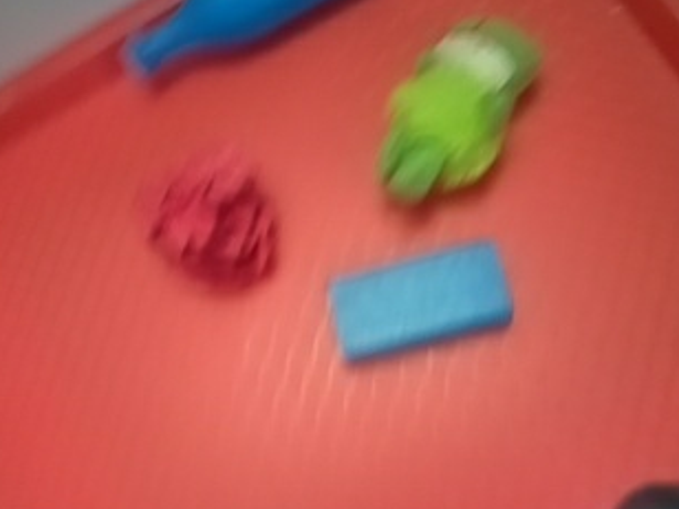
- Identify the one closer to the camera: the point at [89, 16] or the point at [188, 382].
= point at [188, 382]
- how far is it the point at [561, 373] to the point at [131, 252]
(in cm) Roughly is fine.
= 17
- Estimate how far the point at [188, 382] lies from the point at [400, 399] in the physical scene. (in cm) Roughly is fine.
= 8
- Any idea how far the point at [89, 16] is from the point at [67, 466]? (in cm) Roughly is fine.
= 19
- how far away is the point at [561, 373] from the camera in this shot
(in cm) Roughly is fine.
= 26
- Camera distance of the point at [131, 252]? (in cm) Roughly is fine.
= 30
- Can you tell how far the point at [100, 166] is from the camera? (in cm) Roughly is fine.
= 31
